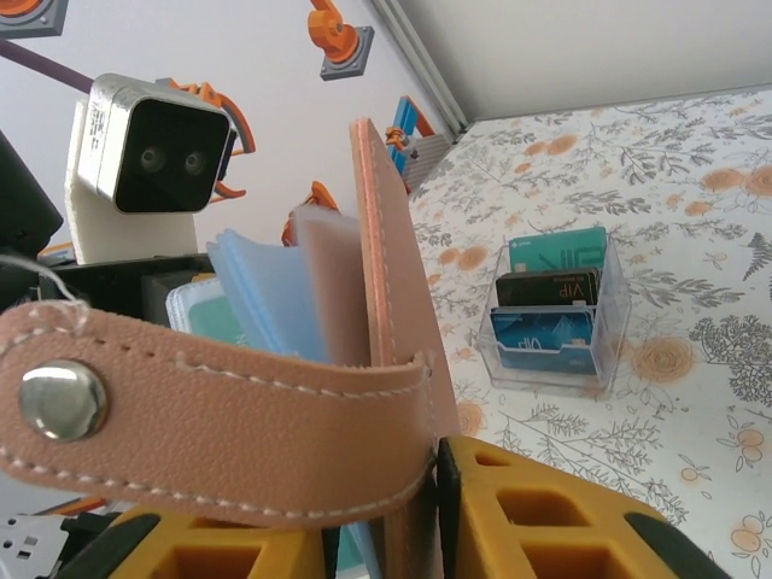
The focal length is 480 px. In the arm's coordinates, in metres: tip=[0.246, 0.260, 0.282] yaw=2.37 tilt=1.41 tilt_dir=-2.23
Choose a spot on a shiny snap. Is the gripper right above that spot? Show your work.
Shiny snap: at (54, 401)
Where the gripper would land: below the picture
Error right in the picture ~ -0.007 m
Error up in the picture ~ -0.020 m, after correcting for the viewing angle (in raw pixels, the point is above the landing spot)
Picture right, in the arm's axes = (cos(yaw), sin(yaw)) = (cos(2.37), sin(2.37)) = (-0.717, 0.697)
Picture up, in the arm's axes = (-sin(yaw), cos(yaw)) = (-0.697, -0.717)
Move = error right * picture right + error up * picture up = -0.007 * (-0.717, 0.697) + (-0.020) * (-0.697, -0.717) = (0.019, 0.009) m
Goal = tip + move = (0.246, 0.260) + (0.019, 0.009) = (0.265, 0.269) m
Length of the move = sqrt(0.019**2 + 0.009**2) = 0.021 m
Lined up (within 0.02 m)? 0.021 >= 0.02, so no
